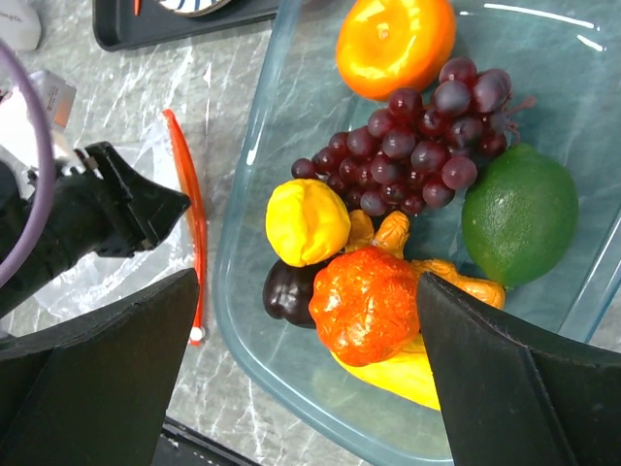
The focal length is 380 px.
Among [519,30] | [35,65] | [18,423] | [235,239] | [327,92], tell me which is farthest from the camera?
[35,65]

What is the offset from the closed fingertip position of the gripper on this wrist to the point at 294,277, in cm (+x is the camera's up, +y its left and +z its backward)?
(-1.9, 1.4, -16.3)

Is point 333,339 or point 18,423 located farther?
point 333,339

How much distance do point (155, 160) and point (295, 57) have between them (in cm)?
22.1

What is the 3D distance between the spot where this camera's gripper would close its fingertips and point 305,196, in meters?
0.13

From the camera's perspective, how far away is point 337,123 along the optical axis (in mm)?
345

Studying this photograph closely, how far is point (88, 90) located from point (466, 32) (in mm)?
498

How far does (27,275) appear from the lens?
10.17 inches

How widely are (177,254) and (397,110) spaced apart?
328 millimetres

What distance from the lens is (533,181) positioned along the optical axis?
0.22m

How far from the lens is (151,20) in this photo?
45.4cm

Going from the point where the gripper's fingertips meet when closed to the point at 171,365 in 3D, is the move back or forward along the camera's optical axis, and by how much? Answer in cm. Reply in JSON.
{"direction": "back", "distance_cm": 2.5}

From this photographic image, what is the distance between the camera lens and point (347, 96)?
1.109ft

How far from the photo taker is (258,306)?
0.40 meters

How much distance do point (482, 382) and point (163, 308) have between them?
92 mm

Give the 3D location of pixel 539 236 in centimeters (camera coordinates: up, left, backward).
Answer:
(-0.3, -13.0, -22.1)

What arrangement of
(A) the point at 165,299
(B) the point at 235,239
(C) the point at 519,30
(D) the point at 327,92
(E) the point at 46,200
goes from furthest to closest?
(B) the point at 235,239 > (D) the point at 327,92 > (C) the point at 519,30 > (E) the point at 46,200 > (A) the point at 165,299

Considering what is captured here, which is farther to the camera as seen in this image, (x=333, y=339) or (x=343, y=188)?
(x=343, y=188)

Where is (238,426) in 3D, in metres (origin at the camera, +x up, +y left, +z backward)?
(-0.219, 0.090, -0.425)

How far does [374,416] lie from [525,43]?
32.5 centimetres

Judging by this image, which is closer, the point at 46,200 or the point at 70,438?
the point at 70,438

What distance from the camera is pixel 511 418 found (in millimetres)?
75

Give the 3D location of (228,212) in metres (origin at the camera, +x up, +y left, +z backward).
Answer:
(0.020, 0.096, -0.409)

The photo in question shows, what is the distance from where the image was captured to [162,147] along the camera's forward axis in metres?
0.46

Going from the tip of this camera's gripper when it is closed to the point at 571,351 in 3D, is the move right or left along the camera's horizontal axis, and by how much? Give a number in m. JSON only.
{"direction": "right", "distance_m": 0.053}

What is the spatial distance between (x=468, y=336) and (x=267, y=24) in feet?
1.23

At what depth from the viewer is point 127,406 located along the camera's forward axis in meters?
0.10
